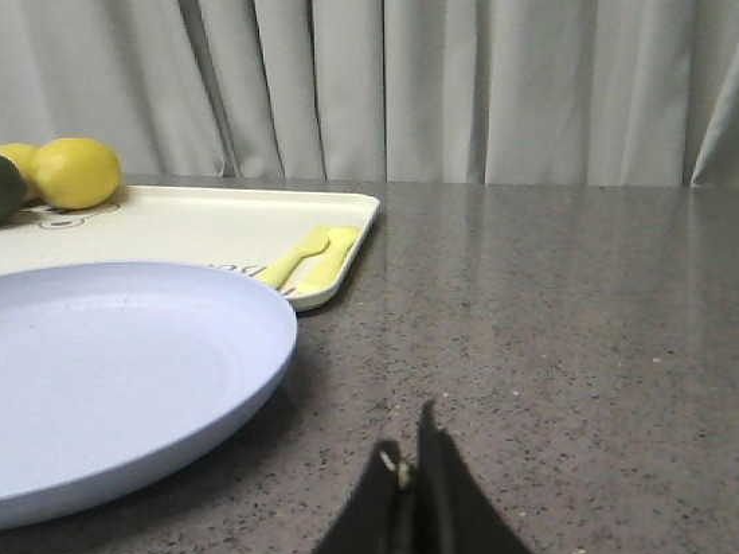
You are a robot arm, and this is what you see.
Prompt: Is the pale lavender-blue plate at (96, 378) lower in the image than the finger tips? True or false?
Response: False.

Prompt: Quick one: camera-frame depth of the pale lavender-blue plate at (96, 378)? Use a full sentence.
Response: In camera coordinates, the pale lavender-blue plate at (96, 378) has a depth of 33.1 cm.

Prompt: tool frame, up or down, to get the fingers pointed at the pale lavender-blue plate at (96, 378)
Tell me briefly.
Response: Shift down.

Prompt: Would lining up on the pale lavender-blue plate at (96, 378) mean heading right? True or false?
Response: False.

